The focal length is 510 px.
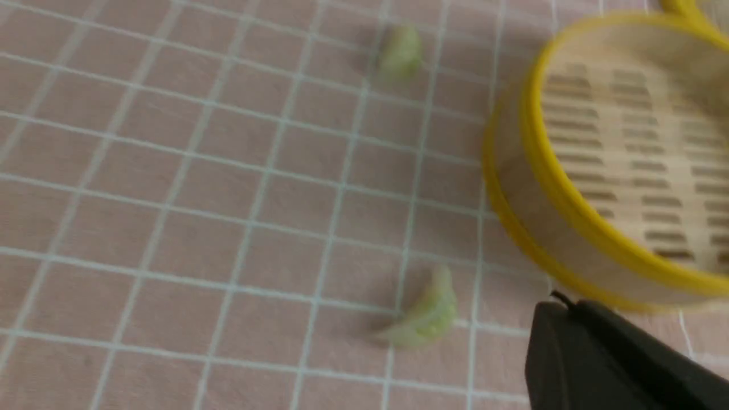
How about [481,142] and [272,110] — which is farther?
[481,142]

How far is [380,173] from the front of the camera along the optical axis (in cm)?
35.8

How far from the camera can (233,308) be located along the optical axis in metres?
0.29

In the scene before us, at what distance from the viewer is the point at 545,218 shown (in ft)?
1.03

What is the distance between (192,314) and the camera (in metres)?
0.28

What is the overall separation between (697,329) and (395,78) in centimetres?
28.3

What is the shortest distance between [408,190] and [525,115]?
3.57 inches

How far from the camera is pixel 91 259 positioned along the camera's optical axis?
0.938ft

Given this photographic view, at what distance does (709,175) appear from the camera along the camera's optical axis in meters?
0.38

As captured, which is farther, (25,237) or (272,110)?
(272,110)

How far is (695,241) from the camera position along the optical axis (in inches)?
13.77

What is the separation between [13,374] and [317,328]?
0.500 ft

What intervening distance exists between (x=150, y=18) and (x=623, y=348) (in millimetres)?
382

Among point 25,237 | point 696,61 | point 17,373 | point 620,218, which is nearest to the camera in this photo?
point 17,373

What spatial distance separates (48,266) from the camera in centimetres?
27.9

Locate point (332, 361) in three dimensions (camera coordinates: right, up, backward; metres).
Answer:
(-0.020, -0.085, -0.291)

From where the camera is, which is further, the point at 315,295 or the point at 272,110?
the point at 272,110

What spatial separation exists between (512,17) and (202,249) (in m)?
0.35

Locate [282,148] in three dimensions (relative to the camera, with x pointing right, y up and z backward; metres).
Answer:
(-0.058, 0.043, -0.348)

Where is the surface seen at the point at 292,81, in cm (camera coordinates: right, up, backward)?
(-5.5, 9.6, -37.8)

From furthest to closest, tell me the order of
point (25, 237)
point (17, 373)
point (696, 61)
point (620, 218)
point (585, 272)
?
point (696, 61)
point (620, 218)
point (585, 272)
point (25, 237)
point (17, 373)

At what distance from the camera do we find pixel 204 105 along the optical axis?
0.35 meters

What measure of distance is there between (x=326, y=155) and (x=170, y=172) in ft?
0.33
